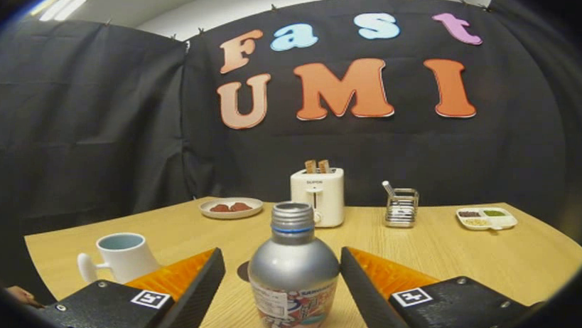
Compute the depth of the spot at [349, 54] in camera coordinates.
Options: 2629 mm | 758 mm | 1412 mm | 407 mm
758 mm

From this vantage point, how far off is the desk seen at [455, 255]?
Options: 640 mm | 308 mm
308 mm

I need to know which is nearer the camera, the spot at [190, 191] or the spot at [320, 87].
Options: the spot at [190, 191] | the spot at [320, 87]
the spot at [320, 87]

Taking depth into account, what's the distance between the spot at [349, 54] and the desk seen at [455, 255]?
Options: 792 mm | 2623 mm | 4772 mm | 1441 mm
792 mm

